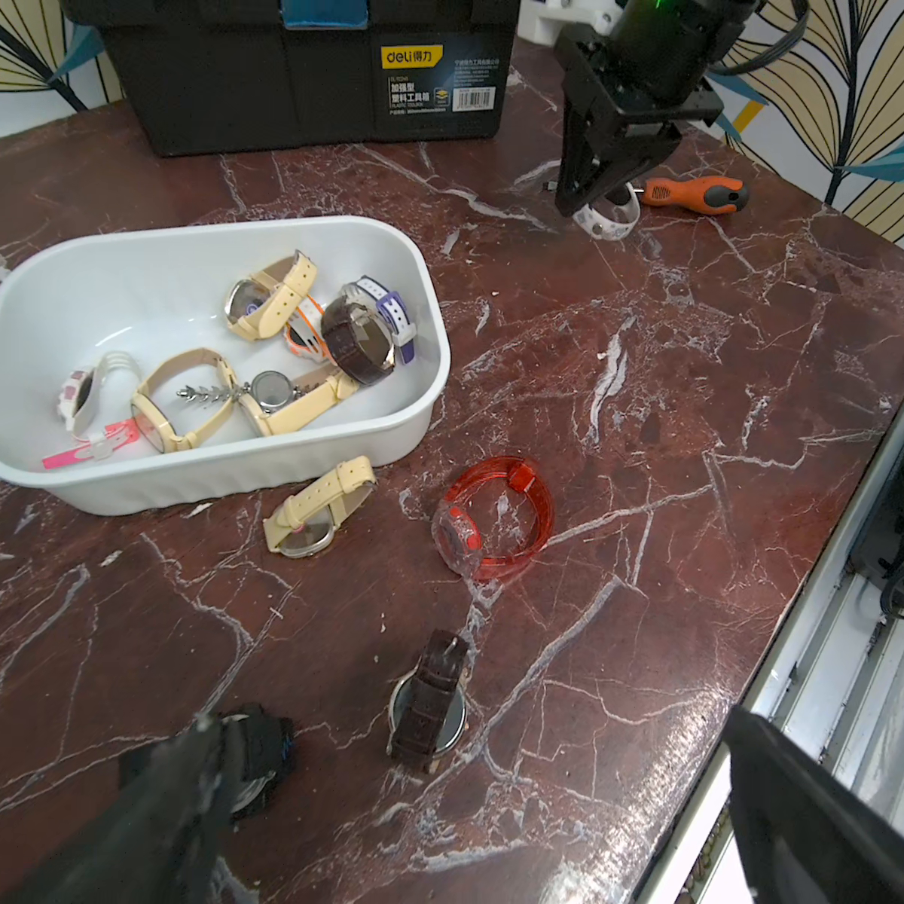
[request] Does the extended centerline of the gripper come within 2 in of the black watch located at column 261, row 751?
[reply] no
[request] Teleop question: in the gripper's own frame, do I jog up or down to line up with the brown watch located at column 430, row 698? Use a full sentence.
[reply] For pointing at the brown watch located at column 430, row 698, the required vertical shift in the gripper's frame is down.
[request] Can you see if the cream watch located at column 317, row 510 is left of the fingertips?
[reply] yes
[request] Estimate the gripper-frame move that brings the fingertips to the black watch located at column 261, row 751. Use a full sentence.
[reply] In gripper coordinates, the offset from the fingertips to the black watch located at column 261, row 751 is 91 mm left, 112 mm down and 73 mm forward.
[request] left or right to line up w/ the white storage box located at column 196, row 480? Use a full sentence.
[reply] In the photo, the white storage box located at column 196, row 480 is found to the left of the gripper.
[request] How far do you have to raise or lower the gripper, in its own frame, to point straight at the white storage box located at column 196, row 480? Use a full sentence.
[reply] The TCP, moving up or down in the gripper frame to center on the white storage box located at column 196, row 480, needs to go 52 mm down.
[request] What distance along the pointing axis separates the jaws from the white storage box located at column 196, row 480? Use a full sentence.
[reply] Along the tool axis, the white storage box located at column 196, row 480 sits beyond the tool tip by 180 mm.
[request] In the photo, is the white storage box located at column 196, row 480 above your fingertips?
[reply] Yes.
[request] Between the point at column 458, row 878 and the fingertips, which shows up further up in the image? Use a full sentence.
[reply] In the image, the fingertips appear further up.
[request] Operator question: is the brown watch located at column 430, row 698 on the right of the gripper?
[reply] no
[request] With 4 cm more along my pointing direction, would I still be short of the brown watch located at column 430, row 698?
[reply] yes
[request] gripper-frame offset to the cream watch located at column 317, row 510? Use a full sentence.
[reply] Measured from the fingertips in the end effector's frame, the cream watch located at column 317, row 510 lies 89 mm left, 65 mm down and 172 mm forward.
